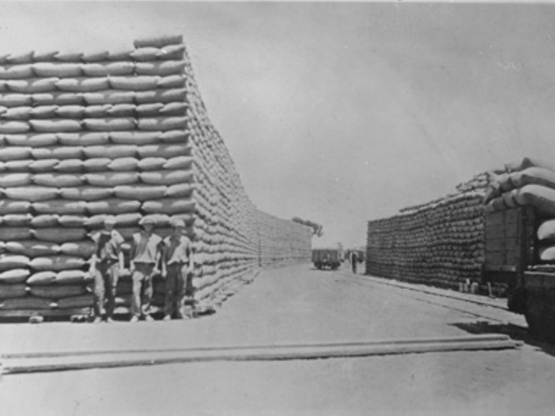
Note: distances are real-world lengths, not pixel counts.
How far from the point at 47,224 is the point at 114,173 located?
817 millimetres

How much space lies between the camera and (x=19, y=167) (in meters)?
5.44

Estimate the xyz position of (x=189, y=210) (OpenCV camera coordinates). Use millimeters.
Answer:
(-892, 25, 5612)

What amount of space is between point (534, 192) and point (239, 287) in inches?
246

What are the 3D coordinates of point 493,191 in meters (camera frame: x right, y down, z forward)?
(2.47, -0.19, 6.31)

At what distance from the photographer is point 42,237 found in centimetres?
544

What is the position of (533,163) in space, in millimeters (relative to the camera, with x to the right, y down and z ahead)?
(2609, -452, 5630)

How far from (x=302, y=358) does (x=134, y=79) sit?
10.5 feet

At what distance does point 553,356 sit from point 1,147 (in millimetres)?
5467

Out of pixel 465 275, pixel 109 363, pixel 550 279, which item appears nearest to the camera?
pixel 109 363

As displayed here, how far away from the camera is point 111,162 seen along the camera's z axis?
5.52 metres

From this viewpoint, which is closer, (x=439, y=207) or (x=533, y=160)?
(x=533, y=160)

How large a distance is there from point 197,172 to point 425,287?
9.10 meters

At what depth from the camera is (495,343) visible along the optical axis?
4983 mm

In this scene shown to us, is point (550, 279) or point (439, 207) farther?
point (439, 207)

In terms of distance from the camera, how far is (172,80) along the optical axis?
5.58m

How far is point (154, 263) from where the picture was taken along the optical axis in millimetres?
5503

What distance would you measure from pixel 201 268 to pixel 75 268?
1436 millimetres

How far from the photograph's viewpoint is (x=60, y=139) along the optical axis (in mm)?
5517

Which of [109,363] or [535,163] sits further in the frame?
[535,163]

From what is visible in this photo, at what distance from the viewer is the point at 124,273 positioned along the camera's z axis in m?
5.50

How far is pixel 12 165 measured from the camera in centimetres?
543

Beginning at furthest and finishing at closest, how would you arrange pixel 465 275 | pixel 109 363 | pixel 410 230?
1. pixel 410 230
2. pixel 465 275
3. pixel 109 363
